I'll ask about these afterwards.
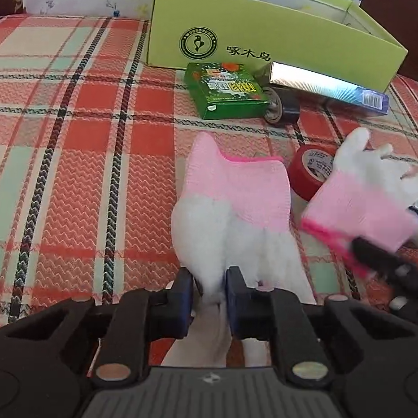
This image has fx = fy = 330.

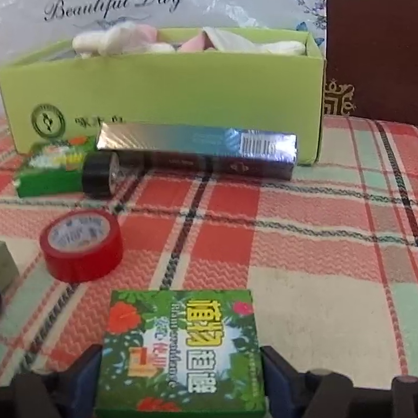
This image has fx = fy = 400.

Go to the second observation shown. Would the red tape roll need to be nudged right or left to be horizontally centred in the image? Right.
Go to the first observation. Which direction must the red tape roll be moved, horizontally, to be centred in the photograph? Left.
